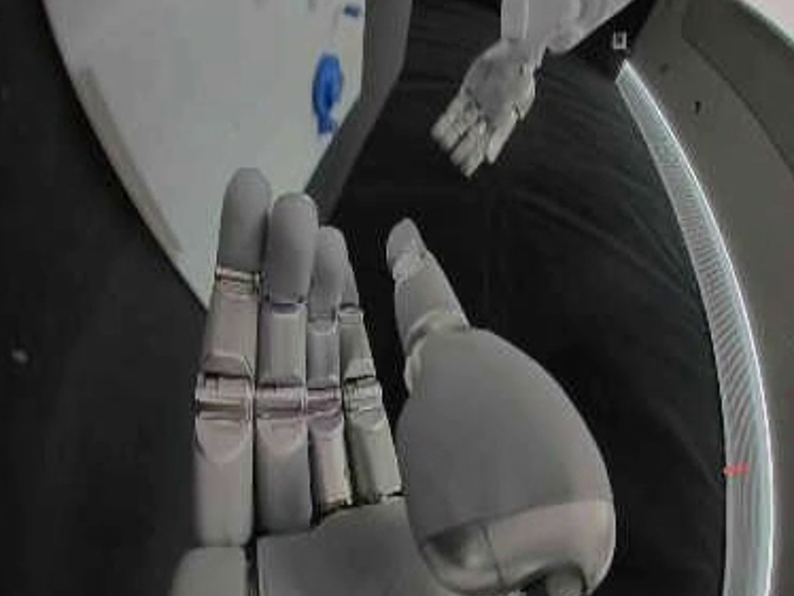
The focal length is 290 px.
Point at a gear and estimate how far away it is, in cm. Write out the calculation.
Location: (325, 94)
Opposite edges: (328, 54), (328, 134)
Span in the image = 134 - 54 = 80 px
Physical span ≈ 7.5 cm
Depth = focal length * physical span / span in the image = 290 * 7.5 / 80 = 27.2 cm
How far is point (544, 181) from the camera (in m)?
1.067
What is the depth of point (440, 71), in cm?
132.7
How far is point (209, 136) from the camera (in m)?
0.134
